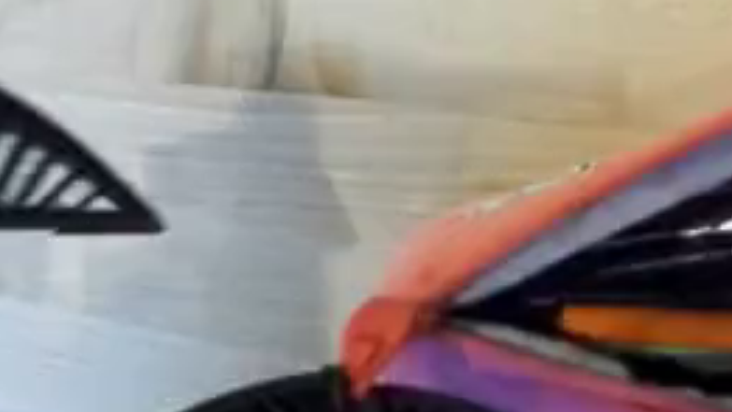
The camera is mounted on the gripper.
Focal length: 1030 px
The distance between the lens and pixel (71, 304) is 390 millimetres.
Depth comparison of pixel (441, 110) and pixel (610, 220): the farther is pixel (441, 110).
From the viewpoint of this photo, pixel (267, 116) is 369 millimetres away.
